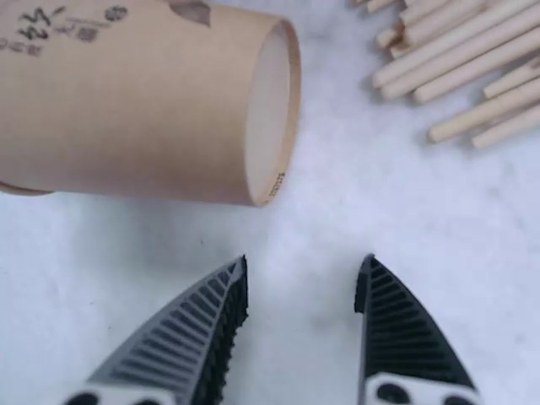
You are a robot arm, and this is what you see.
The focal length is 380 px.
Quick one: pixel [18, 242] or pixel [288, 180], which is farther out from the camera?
pixel [18, 242]
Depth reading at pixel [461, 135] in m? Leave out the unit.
0.131
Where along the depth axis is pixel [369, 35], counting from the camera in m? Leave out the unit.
0.141
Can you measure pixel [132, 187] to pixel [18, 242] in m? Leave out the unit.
0.134
